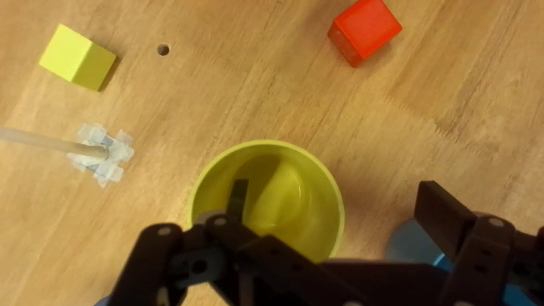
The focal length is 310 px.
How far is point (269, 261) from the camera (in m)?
0.087
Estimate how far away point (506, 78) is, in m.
0.255
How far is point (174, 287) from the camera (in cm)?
10.7
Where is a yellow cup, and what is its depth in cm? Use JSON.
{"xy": [293, 208], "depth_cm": 25.1}
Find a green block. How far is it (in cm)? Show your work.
Pixel: (74, 58)
Endpoints: (66, 79), (88, 39)
Span in pixels = √((88 − 66)² + (79 − 39)²) = 46 px
True span ≈ 3.3 cm
Depth = focal length × true span / span in pixels = 310 × 3.3 / 46 = 22.2 cm
